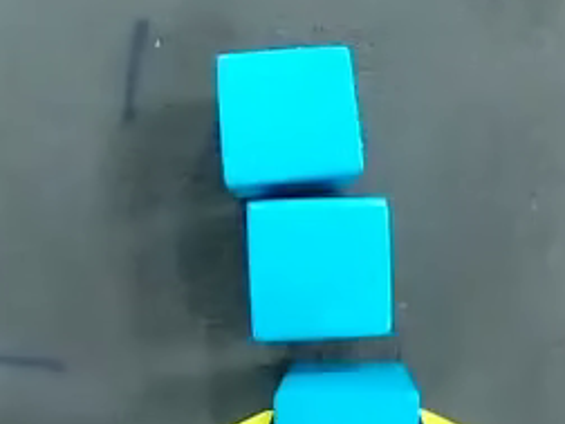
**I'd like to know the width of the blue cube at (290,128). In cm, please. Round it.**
My estimate is 3 centimetres.

